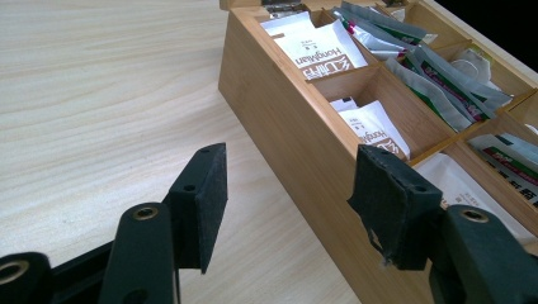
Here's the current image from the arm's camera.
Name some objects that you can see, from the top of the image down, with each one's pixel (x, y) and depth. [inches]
- white paper packet: [328, 50]; 7.9 in
- white paper packet: [348, 103]; 7.8 in
- wooden compartment box: [289, 118]; 6.7 in
- white paper packet: [371, 123]; 7.6 in
- white paper packet: [457, 188]; 6.8 in

